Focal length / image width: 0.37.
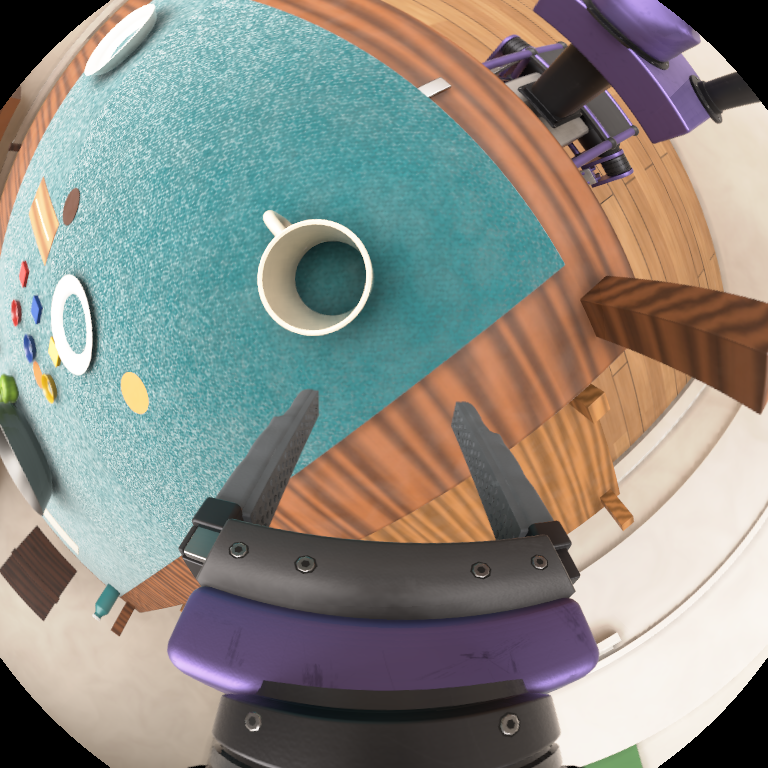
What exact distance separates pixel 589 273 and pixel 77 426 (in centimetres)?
95.0

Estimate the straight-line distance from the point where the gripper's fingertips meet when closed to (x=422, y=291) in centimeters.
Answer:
15.9

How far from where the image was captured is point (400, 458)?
1.176 ft

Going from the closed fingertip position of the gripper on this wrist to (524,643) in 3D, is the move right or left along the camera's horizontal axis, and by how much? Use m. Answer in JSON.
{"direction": "right", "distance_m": 0.023}

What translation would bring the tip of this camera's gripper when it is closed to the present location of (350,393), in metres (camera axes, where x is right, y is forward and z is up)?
(-0.039, 0.149, 0.004)

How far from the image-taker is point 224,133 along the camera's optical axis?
0.666 ft

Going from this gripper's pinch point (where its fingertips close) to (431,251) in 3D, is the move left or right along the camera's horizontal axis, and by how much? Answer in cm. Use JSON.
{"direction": "right", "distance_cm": 4.6}

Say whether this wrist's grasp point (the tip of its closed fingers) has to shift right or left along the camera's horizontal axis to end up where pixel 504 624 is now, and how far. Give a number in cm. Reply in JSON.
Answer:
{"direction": "right", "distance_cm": 2.1}

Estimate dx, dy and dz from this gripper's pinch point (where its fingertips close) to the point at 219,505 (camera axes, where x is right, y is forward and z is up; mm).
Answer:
(-49, -100, -20)

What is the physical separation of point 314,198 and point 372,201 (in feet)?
0.197

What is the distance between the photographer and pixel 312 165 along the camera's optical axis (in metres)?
0.228

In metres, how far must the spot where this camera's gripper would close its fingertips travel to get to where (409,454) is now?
0.206

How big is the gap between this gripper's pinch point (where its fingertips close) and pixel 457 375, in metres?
0.174

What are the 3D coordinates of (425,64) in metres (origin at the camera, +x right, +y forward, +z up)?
(0.050, 0.180, 0.382)

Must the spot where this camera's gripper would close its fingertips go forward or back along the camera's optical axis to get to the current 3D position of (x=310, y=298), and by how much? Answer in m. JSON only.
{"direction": "forward", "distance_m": 0.112}

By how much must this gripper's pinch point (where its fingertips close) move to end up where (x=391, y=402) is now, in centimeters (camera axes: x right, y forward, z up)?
(0.7, 15.3, -0.6)

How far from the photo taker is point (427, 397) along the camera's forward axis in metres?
0.328

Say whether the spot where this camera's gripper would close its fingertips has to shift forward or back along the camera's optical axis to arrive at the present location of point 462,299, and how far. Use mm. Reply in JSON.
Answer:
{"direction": "forward", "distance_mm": 111}

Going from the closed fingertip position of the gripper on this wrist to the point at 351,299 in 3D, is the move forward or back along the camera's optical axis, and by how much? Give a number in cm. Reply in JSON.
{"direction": "forward", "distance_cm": 11.2}

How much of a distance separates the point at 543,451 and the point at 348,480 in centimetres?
54.9
